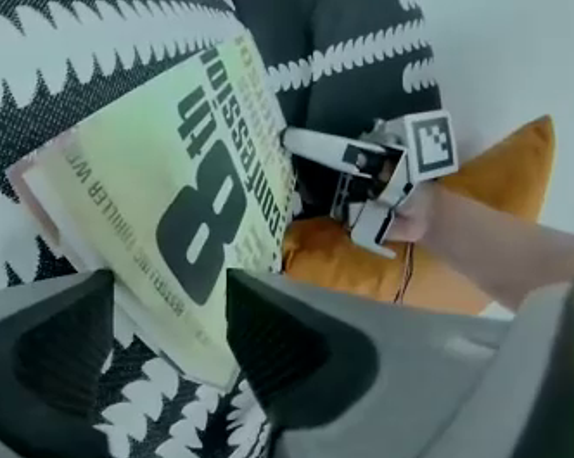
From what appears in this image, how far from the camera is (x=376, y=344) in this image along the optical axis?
0.06m

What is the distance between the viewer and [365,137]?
31.2 centimetres

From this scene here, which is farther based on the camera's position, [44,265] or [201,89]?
[201,89]

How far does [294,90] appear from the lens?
41.4 cm

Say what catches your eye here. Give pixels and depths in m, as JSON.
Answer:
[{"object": "book", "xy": [182, 173], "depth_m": 0.114}]

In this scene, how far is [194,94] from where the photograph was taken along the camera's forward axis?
123 mm

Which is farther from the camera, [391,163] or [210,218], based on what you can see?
[391,163]

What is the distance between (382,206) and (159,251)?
0.838 feet

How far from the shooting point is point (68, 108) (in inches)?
3.09

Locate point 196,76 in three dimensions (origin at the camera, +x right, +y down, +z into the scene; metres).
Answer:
(-0.047, -0.085, 0.124)

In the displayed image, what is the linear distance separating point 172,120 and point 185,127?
11 mm

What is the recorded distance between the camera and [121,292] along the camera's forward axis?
0.301 ft

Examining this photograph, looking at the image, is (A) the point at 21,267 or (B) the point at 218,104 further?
(B) the point at 218,104

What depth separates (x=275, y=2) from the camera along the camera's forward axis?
325 millimetres

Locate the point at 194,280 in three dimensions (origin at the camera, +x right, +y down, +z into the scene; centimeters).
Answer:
(-4.2, 2.7, 12.4)

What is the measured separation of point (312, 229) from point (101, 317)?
32.3 centimetres

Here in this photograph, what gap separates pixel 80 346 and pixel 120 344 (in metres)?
0.06

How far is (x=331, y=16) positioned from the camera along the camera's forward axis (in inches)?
13.59
